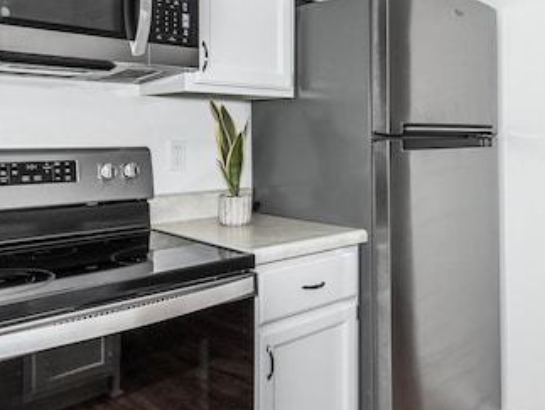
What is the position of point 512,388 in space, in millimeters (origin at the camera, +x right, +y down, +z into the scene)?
(1032, 791, 2531)

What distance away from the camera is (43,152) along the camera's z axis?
74.1 inches

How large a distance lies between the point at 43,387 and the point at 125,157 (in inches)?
37.4

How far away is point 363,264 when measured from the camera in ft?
6.72

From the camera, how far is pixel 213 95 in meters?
2.19

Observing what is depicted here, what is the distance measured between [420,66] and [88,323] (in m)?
1.35

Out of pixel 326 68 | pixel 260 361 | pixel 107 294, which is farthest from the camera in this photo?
pixel 326 68

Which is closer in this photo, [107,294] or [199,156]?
[107,294]

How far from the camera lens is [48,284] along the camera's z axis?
4.44 ft

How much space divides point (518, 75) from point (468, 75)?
0.35 meters

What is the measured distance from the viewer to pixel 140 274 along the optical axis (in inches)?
56.1

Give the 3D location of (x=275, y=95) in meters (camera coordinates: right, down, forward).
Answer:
(0.02, -0.39, 2.18)

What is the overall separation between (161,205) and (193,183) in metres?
0.17

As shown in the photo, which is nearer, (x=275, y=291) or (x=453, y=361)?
(x=275, y=291)

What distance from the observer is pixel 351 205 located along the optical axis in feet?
6.74

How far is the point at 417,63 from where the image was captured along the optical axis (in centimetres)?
201

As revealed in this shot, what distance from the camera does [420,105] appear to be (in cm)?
203

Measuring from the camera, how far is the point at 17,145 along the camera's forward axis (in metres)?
1.89

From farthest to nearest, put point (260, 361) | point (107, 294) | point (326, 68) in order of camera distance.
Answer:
point (326, 68) → point (260, 361) → point (107, 294)

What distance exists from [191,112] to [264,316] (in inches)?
35.4

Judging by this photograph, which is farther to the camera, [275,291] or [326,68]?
[326,68]

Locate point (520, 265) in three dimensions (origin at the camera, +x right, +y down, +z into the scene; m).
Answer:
(1.04, 0.26, 2.48)

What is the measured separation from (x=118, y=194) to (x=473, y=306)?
138 centimetres
